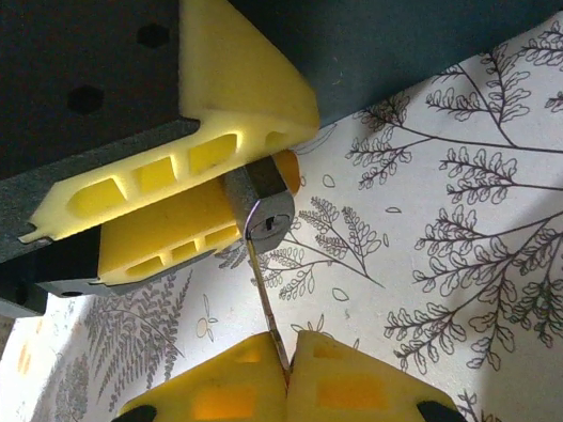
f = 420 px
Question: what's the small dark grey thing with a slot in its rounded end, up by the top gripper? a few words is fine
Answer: a lock, probably a padlock

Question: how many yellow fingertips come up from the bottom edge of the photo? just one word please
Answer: two

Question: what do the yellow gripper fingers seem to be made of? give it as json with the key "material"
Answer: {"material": "plastic"}

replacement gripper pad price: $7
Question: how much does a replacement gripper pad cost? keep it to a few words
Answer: $7

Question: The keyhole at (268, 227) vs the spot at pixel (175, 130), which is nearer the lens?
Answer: The spot at pixel (175, 130).

